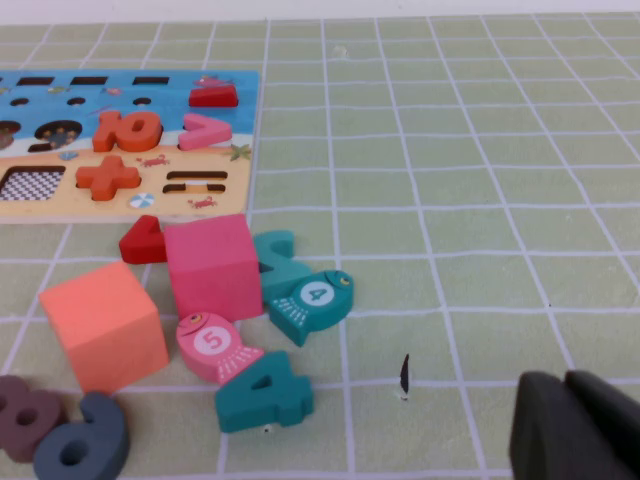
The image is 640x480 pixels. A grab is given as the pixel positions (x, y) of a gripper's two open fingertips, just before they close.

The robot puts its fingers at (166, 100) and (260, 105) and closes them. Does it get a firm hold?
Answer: Yes

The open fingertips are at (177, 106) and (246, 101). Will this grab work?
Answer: Yes

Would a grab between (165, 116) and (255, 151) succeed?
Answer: Yes

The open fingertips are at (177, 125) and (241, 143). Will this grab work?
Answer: Yes

